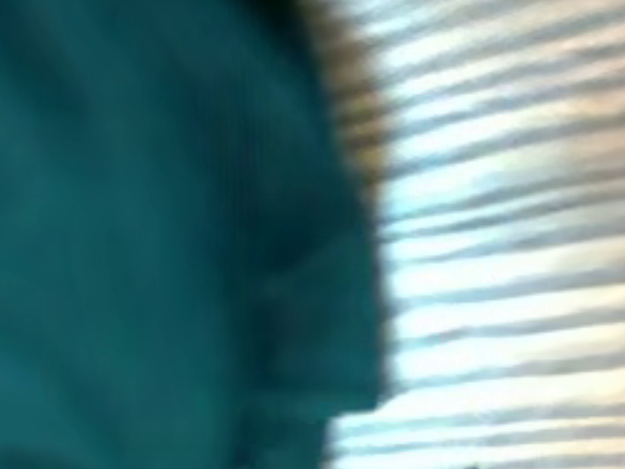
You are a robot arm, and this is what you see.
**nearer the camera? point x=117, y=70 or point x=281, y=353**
Point x=117, y=70.

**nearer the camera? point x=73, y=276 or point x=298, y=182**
Point x=298, y=182.

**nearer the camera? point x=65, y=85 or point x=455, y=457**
Point x=65, y=85.

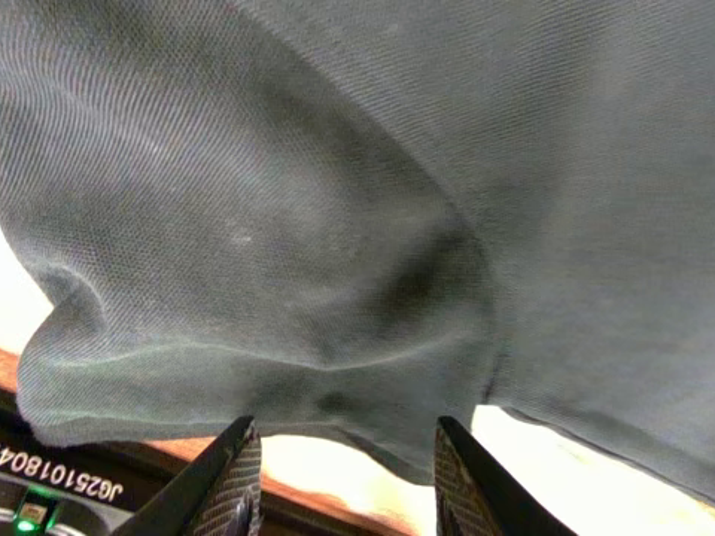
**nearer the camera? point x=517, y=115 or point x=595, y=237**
Point x=517, y=115.

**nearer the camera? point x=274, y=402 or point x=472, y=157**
Point x=472, y=157.

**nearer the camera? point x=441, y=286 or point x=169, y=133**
Point x=169, y=133.

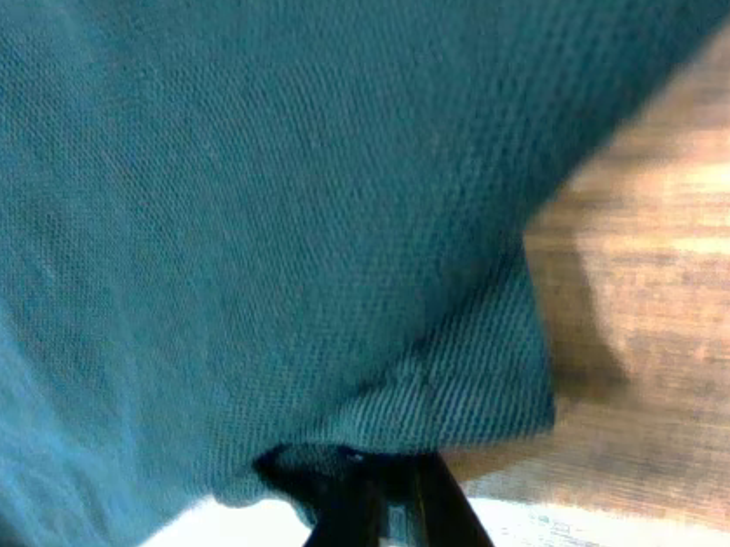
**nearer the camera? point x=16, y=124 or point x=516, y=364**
Point x=516, y=364.

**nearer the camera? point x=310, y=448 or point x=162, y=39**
Point x=162, y=39.

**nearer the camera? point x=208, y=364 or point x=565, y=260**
Point x=565, y=260.

